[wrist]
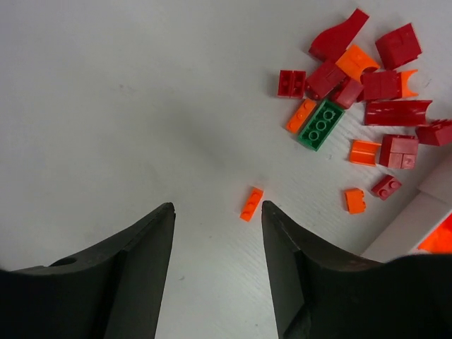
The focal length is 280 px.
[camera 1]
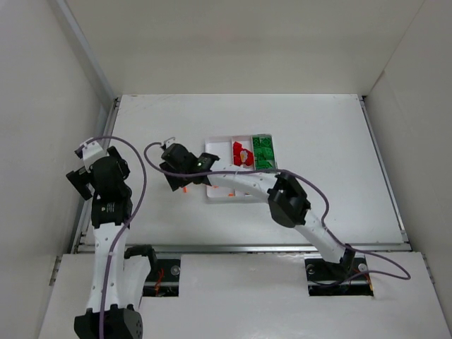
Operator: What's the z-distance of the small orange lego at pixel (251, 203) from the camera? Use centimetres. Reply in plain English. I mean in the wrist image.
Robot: About 20.2 centimeters.
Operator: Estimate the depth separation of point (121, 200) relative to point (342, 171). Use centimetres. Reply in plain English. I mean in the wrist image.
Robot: The gap is 3.1 centimeters.
